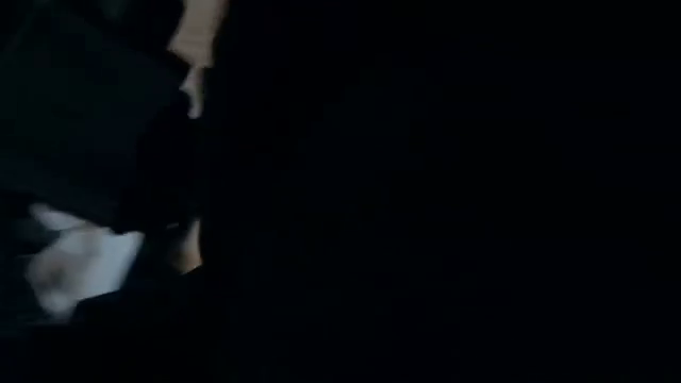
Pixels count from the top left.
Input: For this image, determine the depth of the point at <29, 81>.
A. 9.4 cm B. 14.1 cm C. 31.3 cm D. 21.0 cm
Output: A
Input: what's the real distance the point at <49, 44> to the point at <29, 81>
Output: 1.2 cm
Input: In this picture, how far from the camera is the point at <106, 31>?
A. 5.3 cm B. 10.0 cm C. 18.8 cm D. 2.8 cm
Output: B
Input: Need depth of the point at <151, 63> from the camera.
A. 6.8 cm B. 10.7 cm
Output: B
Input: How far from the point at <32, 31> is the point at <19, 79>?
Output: 1.3 cm
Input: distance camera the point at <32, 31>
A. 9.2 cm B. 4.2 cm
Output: A
